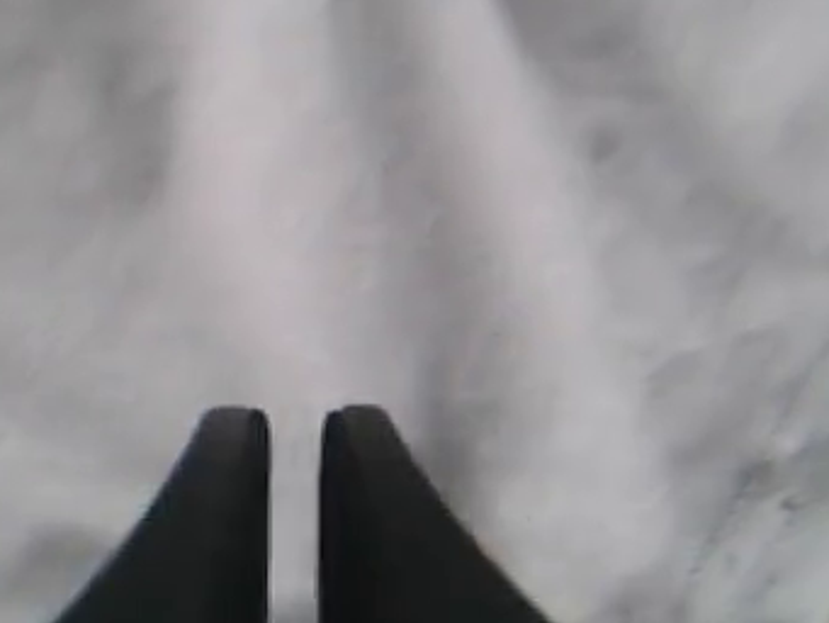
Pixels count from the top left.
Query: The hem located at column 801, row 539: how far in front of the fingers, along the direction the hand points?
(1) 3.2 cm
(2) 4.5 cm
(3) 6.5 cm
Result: 2
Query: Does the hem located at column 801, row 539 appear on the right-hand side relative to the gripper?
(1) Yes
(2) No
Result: 1
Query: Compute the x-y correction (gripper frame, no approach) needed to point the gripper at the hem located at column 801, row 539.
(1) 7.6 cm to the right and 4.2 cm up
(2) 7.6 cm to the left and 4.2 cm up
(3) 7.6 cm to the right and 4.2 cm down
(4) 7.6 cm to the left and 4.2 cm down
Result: 3
